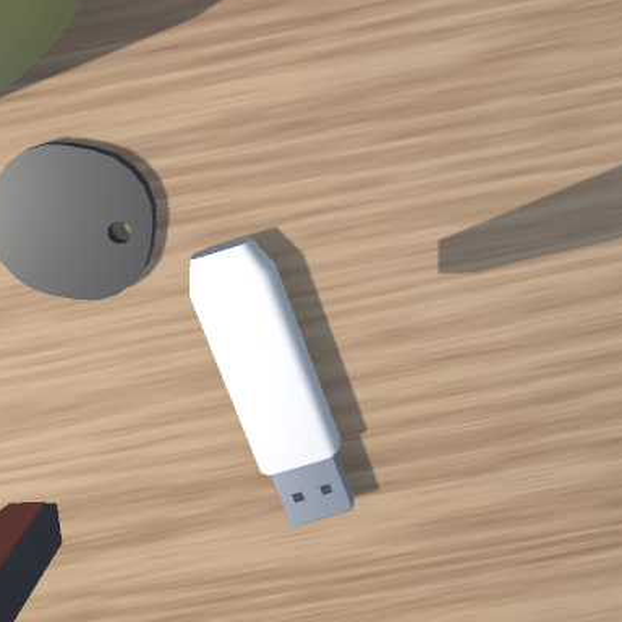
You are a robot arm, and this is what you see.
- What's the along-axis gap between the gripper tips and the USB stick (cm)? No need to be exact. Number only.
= 5
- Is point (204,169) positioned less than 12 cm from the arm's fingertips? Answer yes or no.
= yes
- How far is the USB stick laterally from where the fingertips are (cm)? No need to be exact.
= left by 3
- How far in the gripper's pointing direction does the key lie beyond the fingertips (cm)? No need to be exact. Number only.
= 6
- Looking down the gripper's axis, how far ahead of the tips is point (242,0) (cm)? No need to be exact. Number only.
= 6
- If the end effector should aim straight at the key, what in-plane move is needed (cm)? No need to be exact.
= left by 6, up by 2
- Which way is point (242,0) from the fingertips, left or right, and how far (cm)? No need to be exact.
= left by 3
